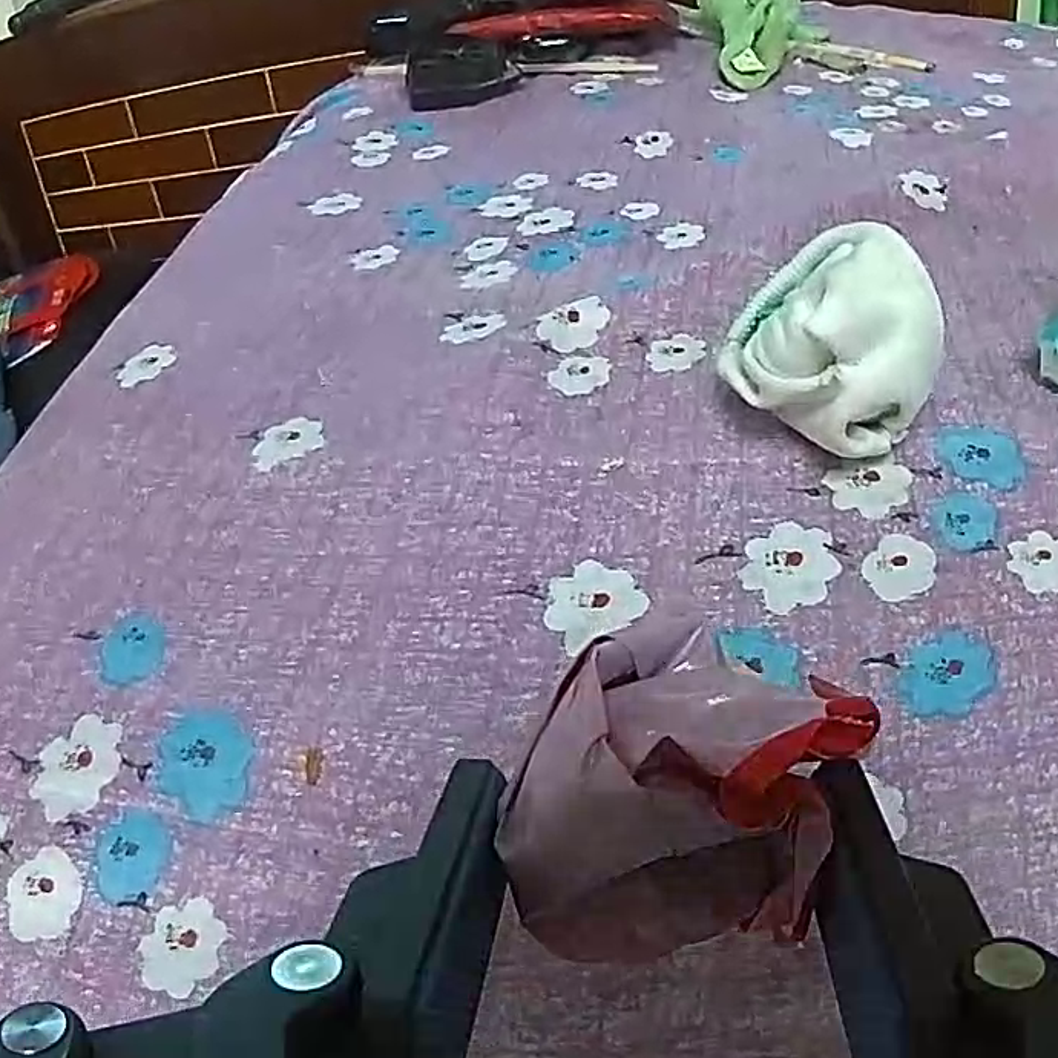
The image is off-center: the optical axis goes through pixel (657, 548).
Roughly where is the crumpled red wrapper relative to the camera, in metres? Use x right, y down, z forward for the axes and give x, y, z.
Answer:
0.001, 0.026, 0.089
